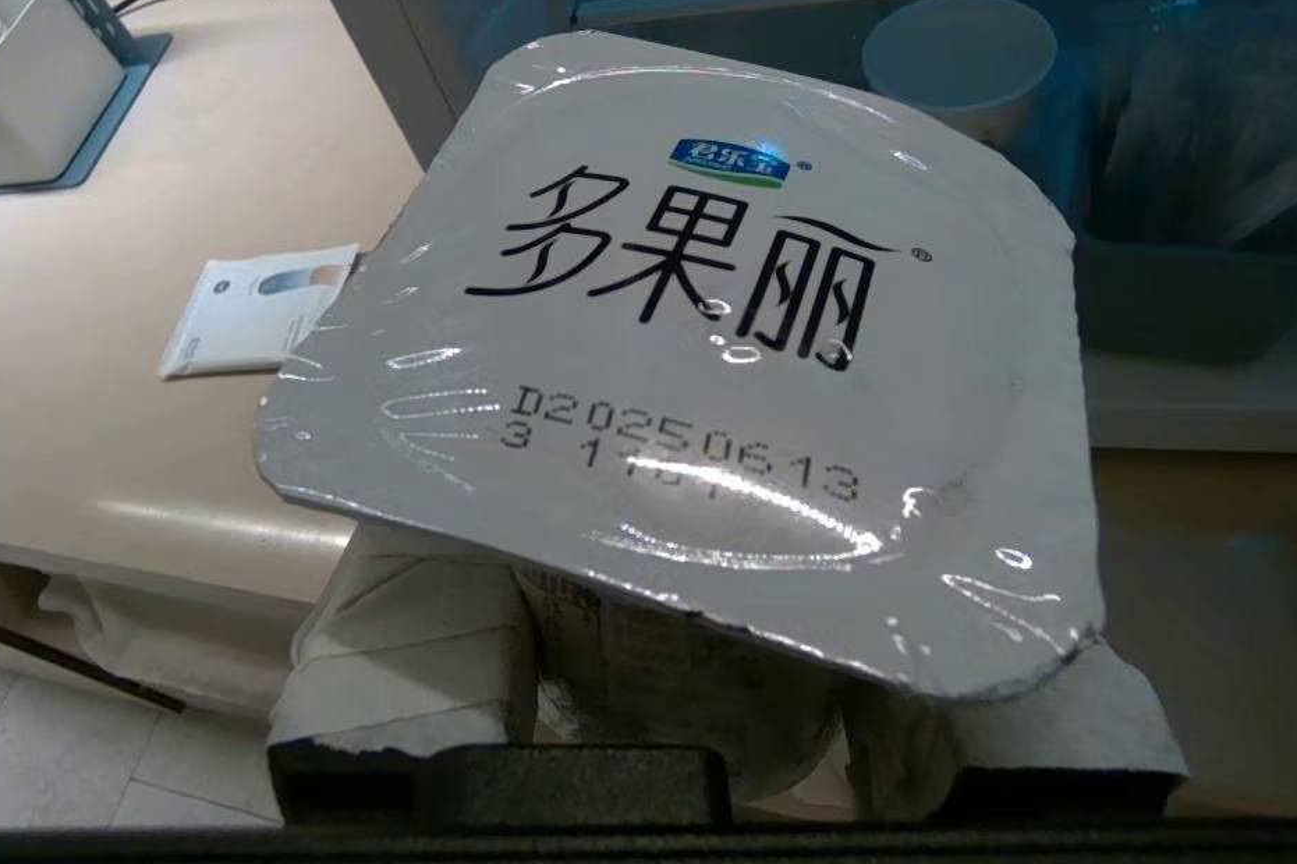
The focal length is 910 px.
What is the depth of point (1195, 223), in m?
0.320
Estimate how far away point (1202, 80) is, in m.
0.299
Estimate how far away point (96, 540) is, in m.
0.538
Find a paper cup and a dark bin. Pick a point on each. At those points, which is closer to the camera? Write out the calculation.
Paper cup: at (957, 57), depth ≈ 37.6 cm
Dark bin: at (1215, 266), depth ≈ 31.4 cm
Comparison: 31.4 < 37.6
Answer: dark bin
